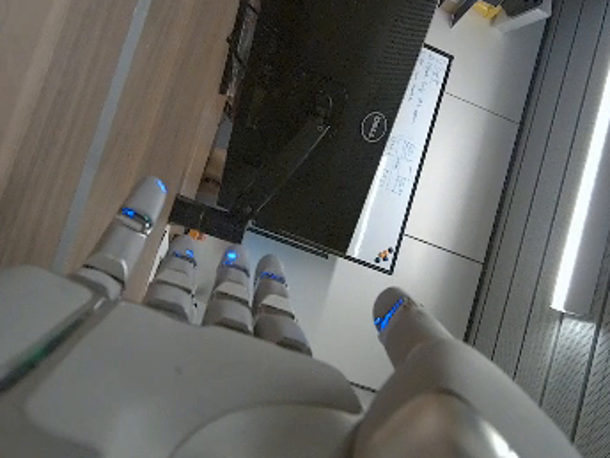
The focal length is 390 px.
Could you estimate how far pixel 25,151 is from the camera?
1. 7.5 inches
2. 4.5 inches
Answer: 1
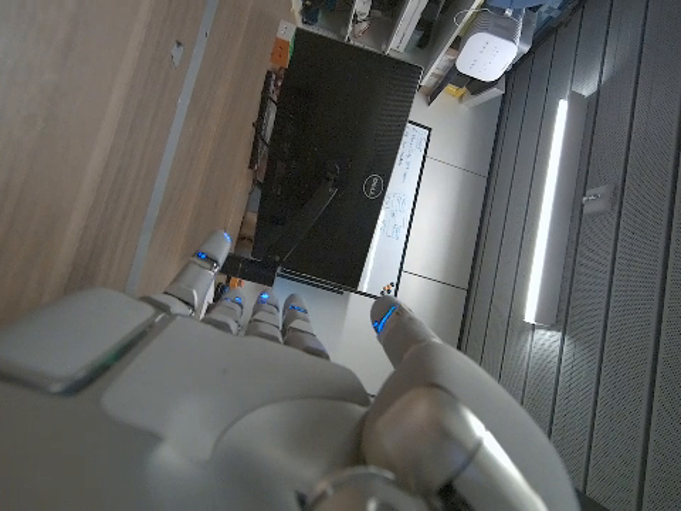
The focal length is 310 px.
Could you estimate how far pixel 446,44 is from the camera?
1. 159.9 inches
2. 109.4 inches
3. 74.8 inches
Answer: 3
